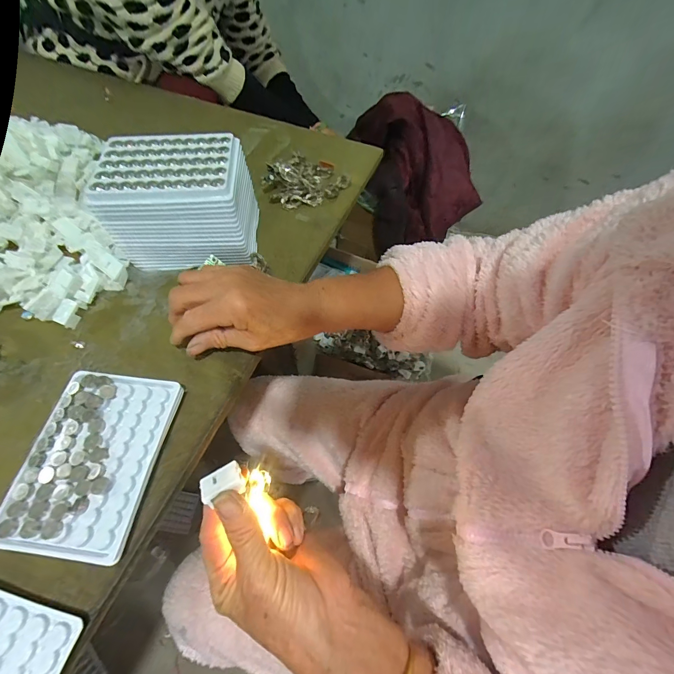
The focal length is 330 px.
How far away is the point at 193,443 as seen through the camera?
0.913 ft

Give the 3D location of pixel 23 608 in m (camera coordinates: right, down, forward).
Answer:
(-0.203, 0.176, 0.215)

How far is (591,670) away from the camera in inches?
5.79

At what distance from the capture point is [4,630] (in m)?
0.211

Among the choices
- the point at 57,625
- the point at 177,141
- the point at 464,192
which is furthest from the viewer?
the point at 464,192

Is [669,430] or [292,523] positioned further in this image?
[292,523]

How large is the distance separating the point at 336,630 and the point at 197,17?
32.93 inches

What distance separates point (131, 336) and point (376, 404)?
0.306m

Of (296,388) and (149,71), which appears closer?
(296,388)

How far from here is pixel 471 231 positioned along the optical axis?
1.320 metres

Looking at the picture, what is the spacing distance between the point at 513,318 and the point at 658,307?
5.38 inches

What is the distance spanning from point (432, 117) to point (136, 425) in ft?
3.640

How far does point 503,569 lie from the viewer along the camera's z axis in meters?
0.202

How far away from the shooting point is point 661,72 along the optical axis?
2.528 feet

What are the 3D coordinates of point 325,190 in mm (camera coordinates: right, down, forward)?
(-14, -188, 426)

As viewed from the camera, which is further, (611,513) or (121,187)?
(121,187)

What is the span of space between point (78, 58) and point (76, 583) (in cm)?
88.4

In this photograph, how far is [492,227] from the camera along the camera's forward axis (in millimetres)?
1283

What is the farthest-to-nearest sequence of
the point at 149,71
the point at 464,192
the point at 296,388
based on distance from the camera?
the point at 464,192, the point at 149,71, the point at 296,388

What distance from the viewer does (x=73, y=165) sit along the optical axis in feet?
1.421

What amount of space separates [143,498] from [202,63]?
708 millimetres

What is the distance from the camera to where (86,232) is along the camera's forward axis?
359 mm

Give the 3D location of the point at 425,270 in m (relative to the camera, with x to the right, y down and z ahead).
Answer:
(0.087, -0.065, 0.326)
